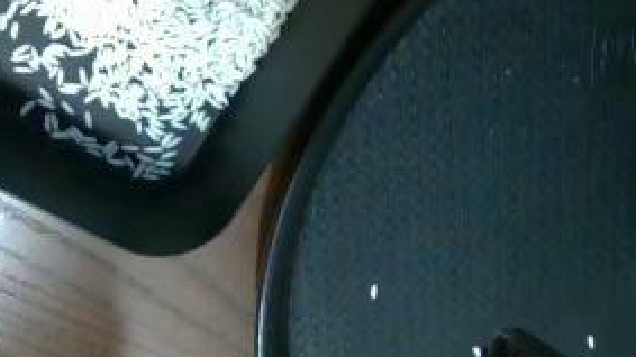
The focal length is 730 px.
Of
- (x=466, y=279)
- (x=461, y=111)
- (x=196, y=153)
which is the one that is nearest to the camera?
(x=196, y=153)

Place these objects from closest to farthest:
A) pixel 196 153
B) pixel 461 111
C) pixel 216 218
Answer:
pixel 216 218
pixel 196 153
pixel 461 111

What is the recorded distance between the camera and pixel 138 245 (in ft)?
0.732

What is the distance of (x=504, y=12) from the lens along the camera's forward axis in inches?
10.56

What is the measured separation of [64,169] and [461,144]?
14.6 centimetres

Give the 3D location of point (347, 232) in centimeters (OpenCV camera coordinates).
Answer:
(1.0, 2.0, 28.4)

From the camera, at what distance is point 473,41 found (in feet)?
0.882

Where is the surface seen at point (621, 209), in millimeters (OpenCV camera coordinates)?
(123, 12, 314)

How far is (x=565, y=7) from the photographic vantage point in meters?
0.274

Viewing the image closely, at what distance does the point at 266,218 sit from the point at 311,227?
1.7cm

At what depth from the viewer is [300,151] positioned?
0.877 feet

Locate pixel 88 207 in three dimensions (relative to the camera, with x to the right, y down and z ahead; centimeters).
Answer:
(-7.4, 0.9, 22.9)

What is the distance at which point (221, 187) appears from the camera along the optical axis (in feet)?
0.805

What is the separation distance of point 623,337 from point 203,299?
0.185 metres

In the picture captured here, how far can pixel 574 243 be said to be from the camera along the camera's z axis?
0.314 meters

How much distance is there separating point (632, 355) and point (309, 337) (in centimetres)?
14.9

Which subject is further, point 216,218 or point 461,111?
point 461,111

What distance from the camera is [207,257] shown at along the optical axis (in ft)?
0.912

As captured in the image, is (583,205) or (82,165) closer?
(82,165)

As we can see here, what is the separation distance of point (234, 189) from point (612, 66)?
0.510ft

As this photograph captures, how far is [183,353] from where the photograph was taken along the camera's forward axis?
28.9 centimetres

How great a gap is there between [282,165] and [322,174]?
15mm

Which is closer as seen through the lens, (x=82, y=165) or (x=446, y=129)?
(x=82, y=165)
